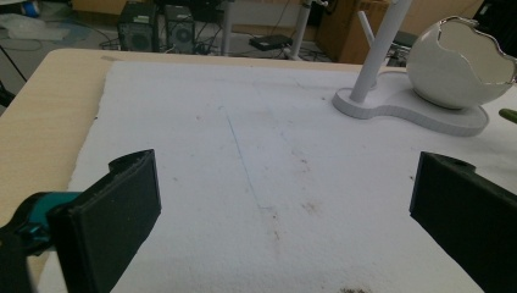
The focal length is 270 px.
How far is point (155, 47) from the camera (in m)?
1.439
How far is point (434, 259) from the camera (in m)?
0.200
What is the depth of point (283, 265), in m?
0.176
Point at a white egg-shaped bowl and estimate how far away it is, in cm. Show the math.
Pixel: (462, 71)
Endpoints: (422, 34), (490, 99)
Size in the image = √((490 - 422)² + (99 - 34)²) = 94 px
Real size ≈ 12.3 cm
Distance = focal length × real size / size in the image = 270 × 12.3 / 94 = 35.3 cm
